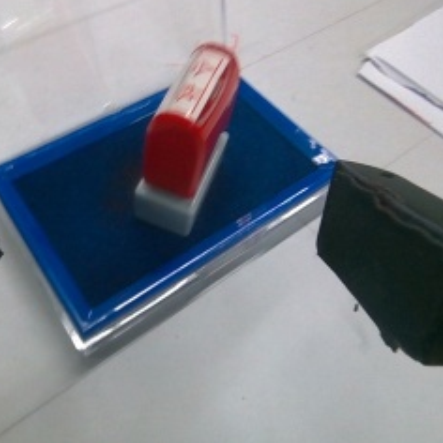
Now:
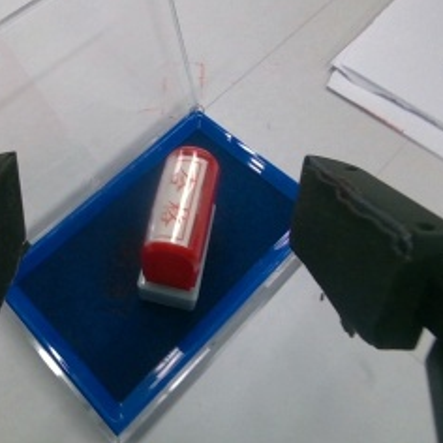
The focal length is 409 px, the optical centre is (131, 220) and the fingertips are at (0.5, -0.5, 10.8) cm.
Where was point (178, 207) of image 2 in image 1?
[192, 88]
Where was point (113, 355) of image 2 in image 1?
[95, 263]
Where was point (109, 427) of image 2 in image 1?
[78, 329]
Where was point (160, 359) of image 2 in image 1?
[142, 275]
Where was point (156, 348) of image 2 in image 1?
[141, 264]
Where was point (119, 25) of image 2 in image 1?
out of view
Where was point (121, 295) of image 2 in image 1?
[115, 211]
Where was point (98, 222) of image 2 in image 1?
[106, 142]
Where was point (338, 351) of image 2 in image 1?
[334, 312]
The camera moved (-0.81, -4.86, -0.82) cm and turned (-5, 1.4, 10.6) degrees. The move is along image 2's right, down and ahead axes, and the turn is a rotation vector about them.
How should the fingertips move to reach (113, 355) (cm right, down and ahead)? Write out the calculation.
In image 1: (95, 263)
Lens distortion: small
With the camera's turn undone = (95, 263) rotated by (5, -1.4, -10.6) degrees = (90, 234)
Shift in y = 234 - 355 = -121 px
Pixels from centre = 234 - 220 = 14 px
Depth = (focal length · move down - pixels from centre · move ahead) / shift = (409 · (-4.86) - 14 · (-0.82)) / (-121) = (-1987.74 - (-11.48)) / (-121) = -1976.26 / (-121) = 16.3 cm
Right of the camera = (x - centre x) · depth / focal length = (113 - 131) · 16.3 / 409 = -0.7 cm
Down from the camera = (y - centre y) · depth / focal length = (355 - 220) · 16.3 / 409 = 5.4 cm
From the fingertips = (right, down, depth) - fingertips = (-0.7, 5.4, 16.3) - (0.5, -0.5, 10.8) = (-1.2, 5.9, 5.5) cm
Between the fingers? no
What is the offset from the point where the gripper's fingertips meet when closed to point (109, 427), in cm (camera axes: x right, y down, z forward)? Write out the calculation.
In image 1: (78, 329)
Lens distortion: small
With the camera's turn undone = (78, 329) rotated by (5, -1.4, -10.6) degrees = (86, 301)
Shift in y = 301 - 427 = -126 px
Pixels from centre = 301 - 220 = 81 px
Depth = (focal length · move down - pixels from centre · move ahead) / shift = (409 · (-4.86) - 81 · (-0.82)) / (-126) = (-1987.74 - (-66.42)) / (-126) = -1921.32 / (-126) = 15.2 cm
Right of the camera = (x - centre x) · depth / focal length = (109 - 131) · 15.2 / 409 = -0.8 cm
Down from the camera = (y - centre y) · depth / focal length = (427 - 220) · 15.2 / 409 = 7.7 cm
From the fingertips = (right, down, depth) - fingertips = (-0.8, 7.7, 15.2) - (0.5, -0.5, 10.8) = (-1.3, 8.2, 4.4) cm
Between the fingers? no
